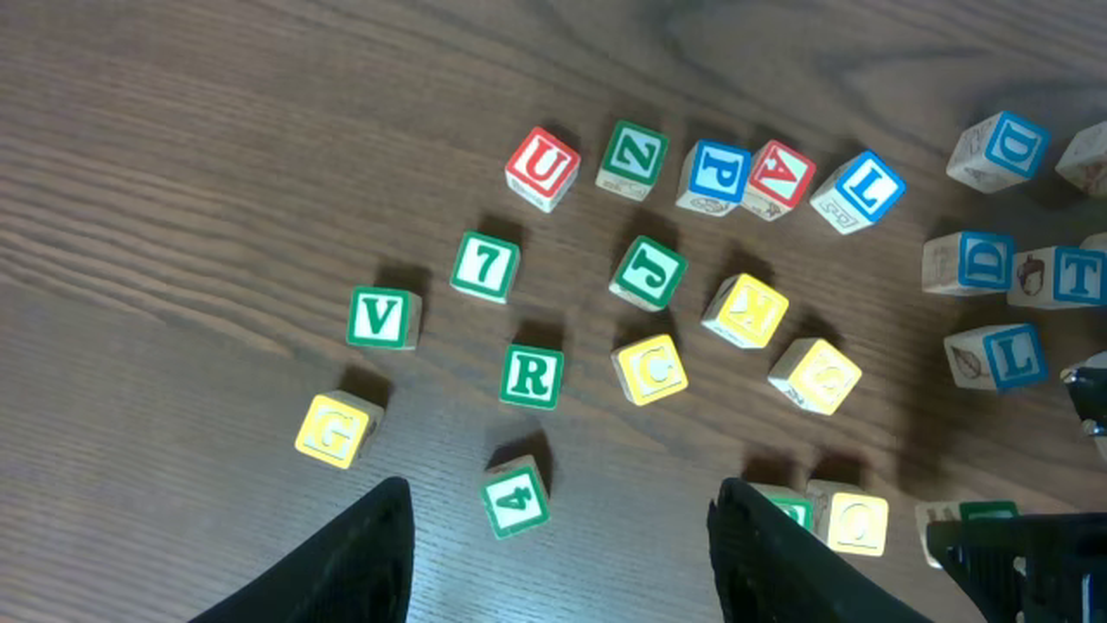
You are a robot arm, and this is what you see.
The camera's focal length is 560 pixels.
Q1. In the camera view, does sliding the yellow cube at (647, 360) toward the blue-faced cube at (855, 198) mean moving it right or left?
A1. right

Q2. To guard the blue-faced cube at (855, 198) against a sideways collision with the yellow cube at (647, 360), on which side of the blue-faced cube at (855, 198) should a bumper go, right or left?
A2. left

